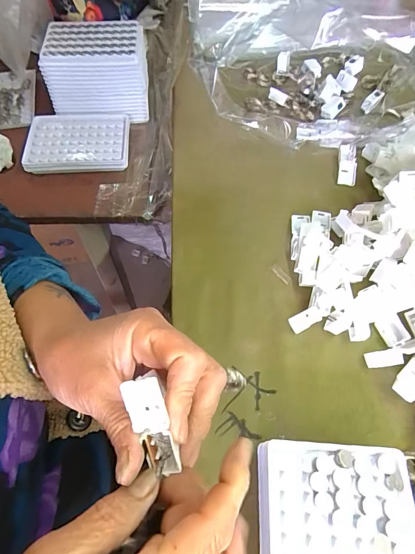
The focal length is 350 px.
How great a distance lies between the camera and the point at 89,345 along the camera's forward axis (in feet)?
0.684

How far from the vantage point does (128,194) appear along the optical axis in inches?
17.51

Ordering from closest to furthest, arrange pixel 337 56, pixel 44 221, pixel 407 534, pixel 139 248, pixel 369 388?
pixel 407 534
pixel 369 388
pixel 44 221
pixel 337 56
pixel 139 248

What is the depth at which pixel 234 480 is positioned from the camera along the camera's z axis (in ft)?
0.540

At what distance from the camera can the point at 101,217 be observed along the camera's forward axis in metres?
0.429

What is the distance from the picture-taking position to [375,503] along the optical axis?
0.231 metres

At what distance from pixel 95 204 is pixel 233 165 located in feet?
0.577

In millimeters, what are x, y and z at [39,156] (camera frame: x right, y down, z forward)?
(-214, -154, 450)

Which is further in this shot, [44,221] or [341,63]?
[341,63]

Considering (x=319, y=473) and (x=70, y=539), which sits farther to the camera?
(x=319, y=473)

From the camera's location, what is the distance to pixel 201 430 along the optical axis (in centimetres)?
19.0

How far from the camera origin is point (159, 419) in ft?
0.594

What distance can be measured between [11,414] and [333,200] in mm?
367

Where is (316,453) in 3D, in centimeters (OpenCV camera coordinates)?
(7.6, 12.2, 24.4)

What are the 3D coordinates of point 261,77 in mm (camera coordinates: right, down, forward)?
(76, -278, 491)

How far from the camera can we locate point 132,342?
0.202 metres

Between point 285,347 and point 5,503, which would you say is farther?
point 285,347

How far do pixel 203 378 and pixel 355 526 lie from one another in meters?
0.143

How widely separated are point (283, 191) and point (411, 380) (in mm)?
225

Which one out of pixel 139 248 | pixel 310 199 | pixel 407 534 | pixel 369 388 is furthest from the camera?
pixel 139 248

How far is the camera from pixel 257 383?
0.295m

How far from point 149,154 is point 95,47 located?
0.147m

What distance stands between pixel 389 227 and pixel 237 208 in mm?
150
